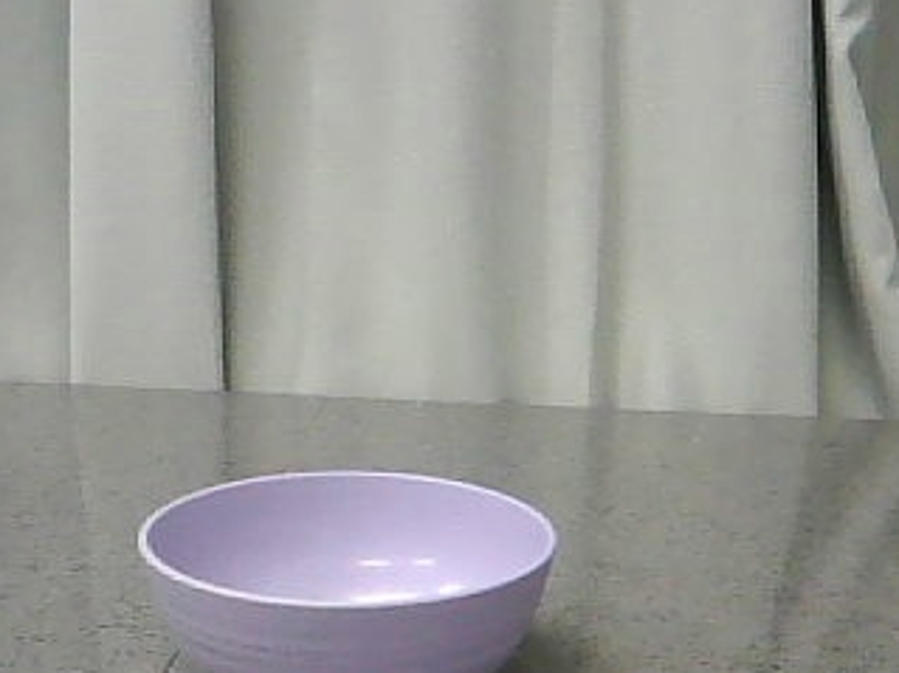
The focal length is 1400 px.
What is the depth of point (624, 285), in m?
0.90
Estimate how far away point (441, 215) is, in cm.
87.2
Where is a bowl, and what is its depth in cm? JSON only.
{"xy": [446, 567], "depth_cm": 50.9}
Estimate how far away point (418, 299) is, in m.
0.89
